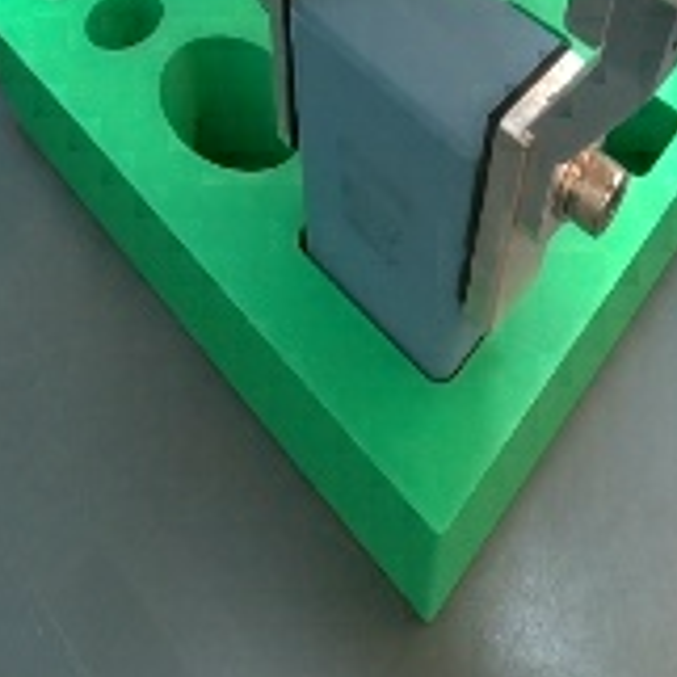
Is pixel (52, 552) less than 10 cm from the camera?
no
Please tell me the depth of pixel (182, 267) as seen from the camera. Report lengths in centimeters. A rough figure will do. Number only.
19
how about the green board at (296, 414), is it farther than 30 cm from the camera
no
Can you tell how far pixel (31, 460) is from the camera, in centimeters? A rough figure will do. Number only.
21
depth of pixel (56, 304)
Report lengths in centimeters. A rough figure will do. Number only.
24
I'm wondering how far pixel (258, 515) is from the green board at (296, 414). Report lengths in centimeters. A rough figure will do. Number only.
4
